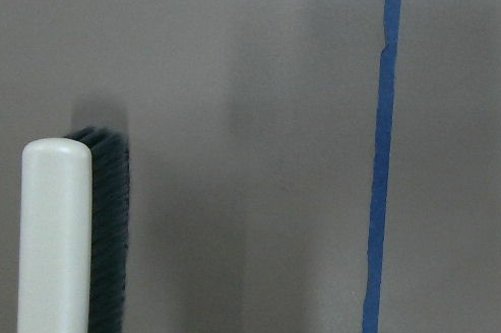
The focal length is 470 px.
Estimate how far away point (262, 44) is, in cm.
30.4
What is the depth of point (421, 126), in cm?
29.6
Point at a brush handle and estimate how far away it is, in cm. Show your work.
Pixel: (55, 180)
Opposite edges: (20, 253), (89, 255)
Size in the image = √((89 − 20)² + (255 − 253)²) = 69 px
Actual size ≈ 3.8 cm
Depth = focal length × actual size ÷ size in the image = 470 × 3.8 ÷ 69 = 25.9 cm
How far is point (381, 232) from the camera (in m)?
0.299
